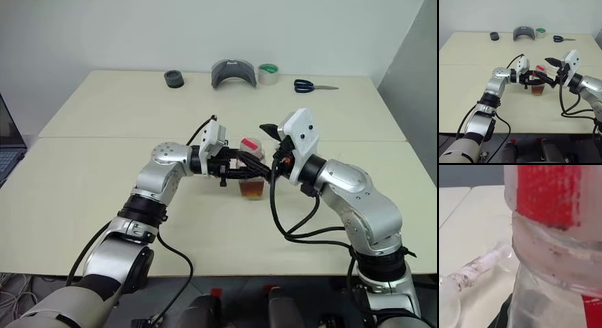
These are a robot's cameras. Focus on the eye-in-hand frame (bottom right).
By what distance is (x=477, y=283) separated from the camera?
12.99 inches

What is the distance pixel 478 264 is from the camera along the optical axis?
0.30 meters

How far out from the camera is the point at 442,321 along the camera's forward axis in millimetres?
254

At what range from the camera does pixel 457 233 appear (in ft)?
1.46
